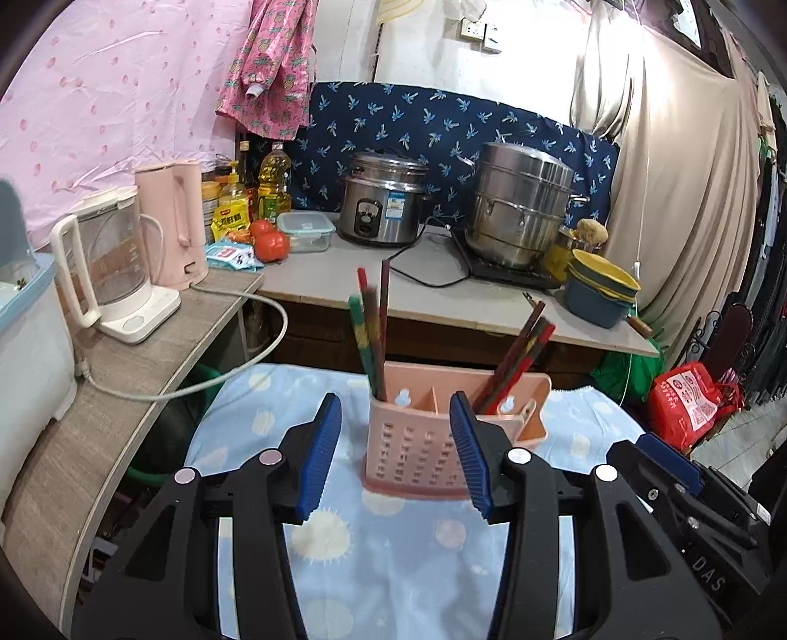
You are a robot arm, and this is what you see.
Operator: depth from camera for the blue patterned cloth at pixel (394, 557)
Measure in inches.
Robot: 9.4 in
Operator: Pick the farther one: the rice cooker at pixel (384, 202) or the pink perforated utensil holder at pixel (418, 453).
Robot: the rice cooker
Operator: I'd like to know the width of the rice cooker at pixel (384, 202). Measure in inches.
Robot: 8.9 in
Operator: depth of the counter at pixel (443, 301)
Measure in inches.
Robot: 25.5 in
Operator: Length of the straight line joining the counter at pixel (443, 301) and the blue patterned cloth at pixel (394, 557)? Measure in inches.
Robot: 20.0 in
